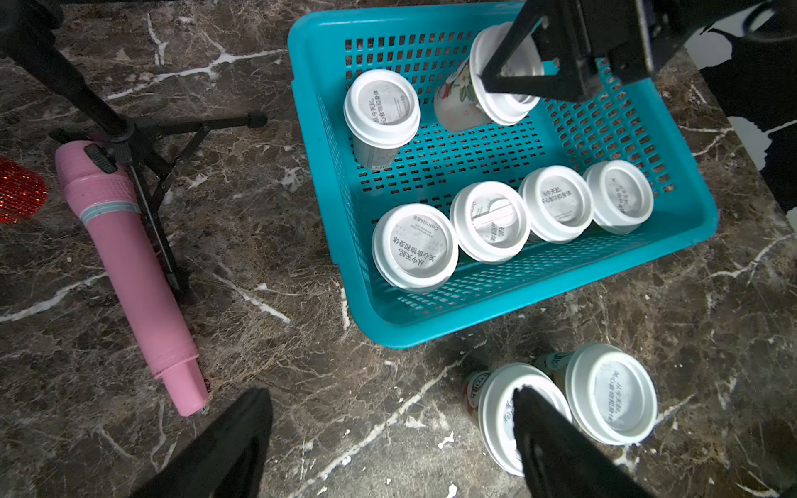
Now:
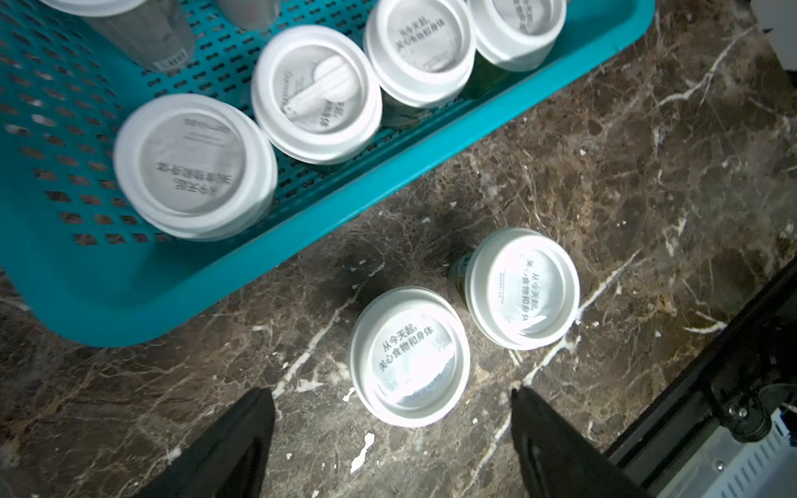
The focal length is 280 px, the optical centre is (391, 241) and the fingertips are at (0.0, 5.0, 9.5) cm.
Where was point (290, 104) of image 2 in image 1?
[474, 222]
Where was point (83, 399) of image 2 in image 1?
[261, 378]
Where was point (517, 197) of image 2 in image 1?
[593, 318]
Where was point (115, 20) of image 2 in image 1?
[380, 149]
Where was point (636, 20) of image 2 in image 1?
[706, 227]
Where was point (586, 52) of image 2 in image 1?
[670, 241]
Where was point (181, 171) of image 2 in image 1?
[404, 245]
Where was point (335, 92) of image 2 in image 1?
[500, 220]
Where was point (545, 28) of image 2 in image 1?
[638, 213]
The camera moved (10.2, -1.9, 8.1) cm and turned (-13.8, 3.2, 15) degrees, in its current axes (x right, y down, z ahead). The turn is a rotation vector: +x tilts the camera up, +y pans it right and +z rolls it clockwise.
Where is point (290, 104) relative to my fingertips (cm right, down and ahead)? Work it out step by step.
Match in image 1: (474, 222)
Lens distortion: small
Corrected for the turn = (474, 222) rotated by (13.8, -3.2, -15) degrees = (444, 133)
Shift in x = 444 - 290 = 154 px
Pixels from centre = 444 - 391 = 53 px
Depth = (focal length * move right - pixels from centre * move ahead) / shift = (280 * 10.2 - 53 * 8.1) / 154 = (2856 - 429.3) / 154 = 2426.7 / 154 = 15.8 cm
Right of the camera ≈ -5.7 cm
Down from the camera ≈ -7.2 cm
Offset = (right, down, depth) - fingertips = (-5.7, -7.2, 15.8) - (0.0, 5.0, 9.5) = (-5.7, -12.2, 6.3) cm
Would the fingertips close on that exact spot? no
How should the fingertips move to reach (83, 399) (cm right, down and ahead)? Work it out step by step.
Match in image 1: (261, 378)
Lens distortion: small
Corrected for the turn = (261, 378) rotated by (13.8, -3.2, -15) degrees = (284, 333)
Shift in x = 284 - 83 = 201 px
Pixels from centre = 284 - 391 = -107 px
Depth = (focal length * move right - pixels from centre * move ahead) / shift = (280 * 10.2 - (-107) * 8.1) / 201 = (2856 - (-866.7)) / 201 = 3722.7 / 201 = 18.5 cm
Right of the camera ≈ -20.4 cm
Down from the camera ≈ 9.8 cm
Offset = (right, down, depth) - fingertips = (-20.4, 9.8, 18.5) - (0.0, 5.0, 9.5) = (-20.4, 4.8, 9.0) cm
Would the fingertips close on that exact spot? no
